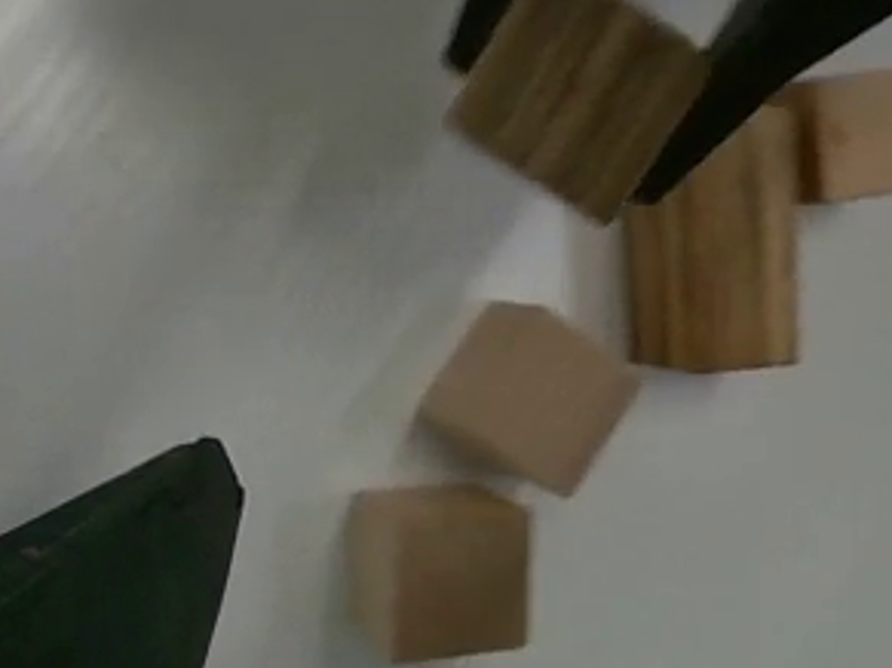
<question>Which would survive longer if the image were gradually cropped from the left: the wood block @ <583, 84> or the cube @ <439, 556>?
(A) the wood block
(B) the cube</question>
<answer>A</answer>
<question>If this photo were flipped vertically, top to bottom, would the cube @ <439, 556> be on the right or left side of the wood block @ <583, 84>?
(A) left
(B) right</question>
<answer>A</answer>
